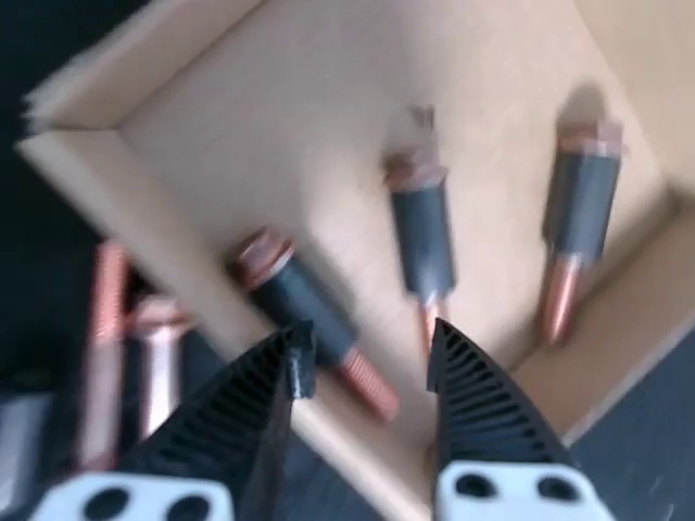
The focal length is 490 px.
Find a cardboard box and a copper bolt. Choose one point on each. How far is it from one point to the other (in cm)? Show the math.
Cardboard box: pixel (220, 118), depth ≈ 15.3 cm
Copper bolt: pixel (98, 431), depth ≈ 15.6 cm
Offset across the image ≈ 10.5 cm
Depth offset = 15.6 − 15.3 = 0.3 cm
Total distance = √(offset across the image² + depth offset²) = √(10.5² + 0.3²) = 10.5 cm
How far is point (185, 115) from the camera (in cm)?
15.1
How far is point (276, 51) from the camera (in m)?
0.154
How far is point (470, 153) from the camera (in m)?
0.174
